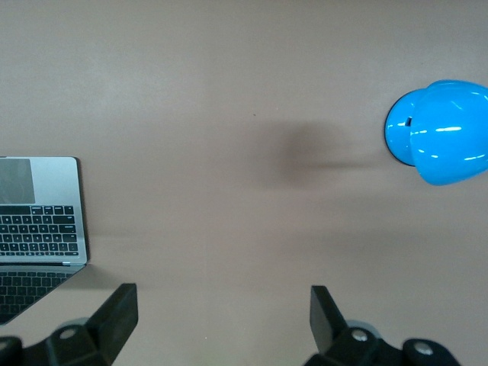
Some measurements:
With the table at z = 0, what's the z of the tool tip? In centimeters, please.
approx. 39.9 cm
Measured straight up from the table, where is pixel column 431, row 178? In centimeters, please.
approx. 22.5 cm
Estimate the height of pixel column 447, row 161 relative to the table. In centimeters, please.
approx. 23.9 cm
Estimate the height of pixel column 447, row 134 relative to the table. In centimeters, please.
approx. 24.1 cm
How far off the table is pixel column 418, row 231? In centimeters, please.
approx. 0.0 cm
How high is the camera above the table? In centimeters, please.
approx. 55.0 cm
